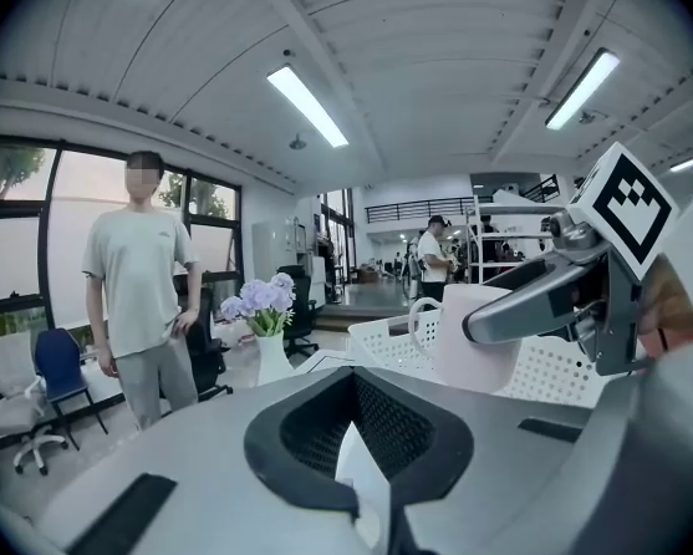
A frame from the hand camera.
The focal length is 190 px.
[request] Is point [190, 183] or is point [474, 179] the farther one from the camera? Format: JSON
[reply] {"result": "point [474, 179]"}
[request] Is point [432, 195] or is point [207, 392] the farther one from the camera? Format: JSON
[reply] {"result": "point [432, 195]"}
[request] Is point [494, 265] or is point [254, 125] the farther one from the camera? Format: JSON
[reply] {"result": "point [494, 265]"}
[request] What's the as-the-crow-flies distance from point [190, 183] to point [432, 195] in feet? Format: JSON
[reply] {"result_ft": 16.3}
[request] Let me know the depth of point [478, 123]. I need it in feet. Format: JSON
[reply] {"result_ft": 5.7}
